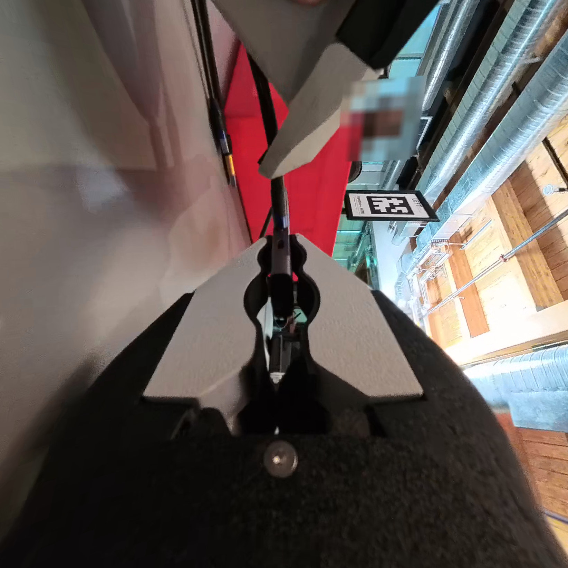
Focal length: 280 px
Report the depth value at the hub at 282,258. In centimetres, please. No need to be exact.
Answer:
Around 11 centimetres.
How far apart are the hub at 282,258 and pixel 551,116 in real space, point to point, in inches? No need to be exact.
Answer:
Close to 142 inches.
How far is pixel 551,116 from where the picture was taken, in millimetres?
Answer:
Around 2374 millimetres.
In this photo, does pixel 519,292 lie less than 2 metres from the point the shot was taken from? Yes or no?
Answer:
no
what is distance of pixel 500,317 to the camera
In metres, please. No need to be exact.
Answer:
Approximately 3.78 metres.
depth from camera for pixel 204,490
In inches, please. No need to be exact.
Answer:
Roughly 2 inches.
